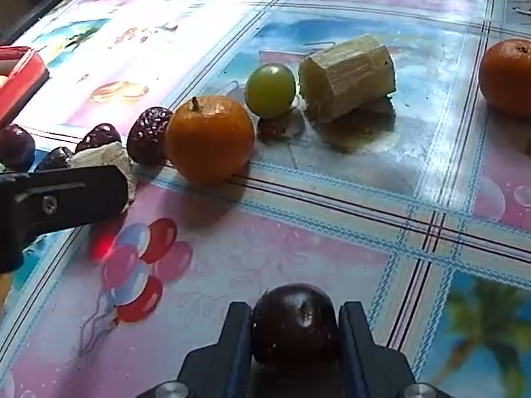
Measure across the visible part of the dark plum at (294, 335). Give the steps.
Actual span: about 2.4 cm
Edge pixels: (290, 284), (297, 368)
Span in the image = sqrt((297 - 290)^2 + (368 - 284)^2) = 84 px
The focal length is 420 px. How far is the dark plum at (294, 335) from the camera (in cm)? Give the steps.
Depth = focal length * actual span / span in the image = 420 * 2.4 / 84 = 12.0 cm
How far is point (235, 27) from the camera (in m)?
0.256
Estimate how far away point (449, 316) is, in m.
0.123
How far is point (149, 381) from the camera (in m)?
0.130
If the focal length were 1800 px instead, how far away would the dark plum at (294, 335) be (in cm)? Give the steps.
Depth = focal length * actual span / span in the image = 1800 * 2.4 / 84 = 51.4 cm
